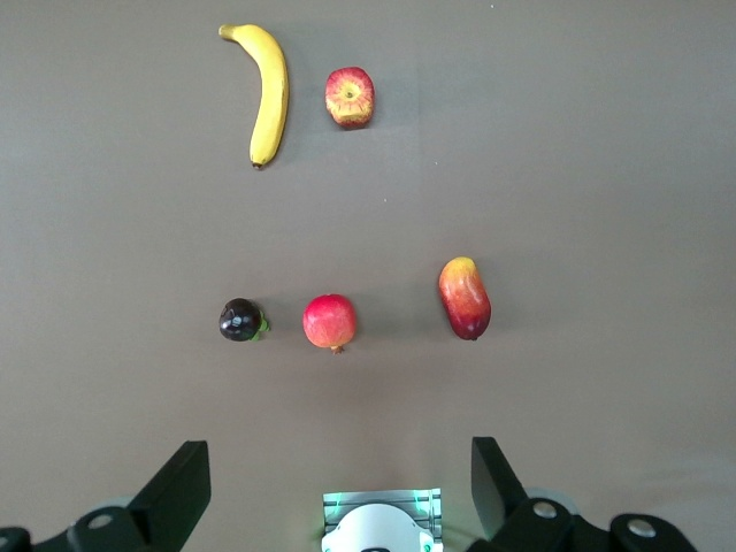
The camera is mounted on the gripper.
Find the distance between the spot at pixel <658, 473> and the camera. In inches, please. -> In this image, the depth of the spot at pixel <658, 473> is roughly 28.7 in.
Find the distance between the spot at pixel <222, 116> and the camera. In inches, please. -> In this image, the depth of the spot at pixel <222, 116> is roughly 24.7 in.
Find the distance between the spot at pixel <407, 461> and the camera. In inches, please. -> In this image, the depth of the spot at pixel <407, 461> is roughly 28.6 in.
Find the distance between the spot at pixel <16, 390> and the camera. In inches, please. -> In this image, the depth of the spot at pixel <16, 390> is roughly 27.9 in.
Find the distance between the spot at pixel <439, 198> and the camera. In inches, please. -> In this image, the depth of the spot at pixel <439, 198> is roughly 25.4 in.
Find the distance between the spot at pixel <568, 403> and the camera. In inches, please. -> In this image, the depth of the spot at pixel <568, 403> is roughly 27.7 in.
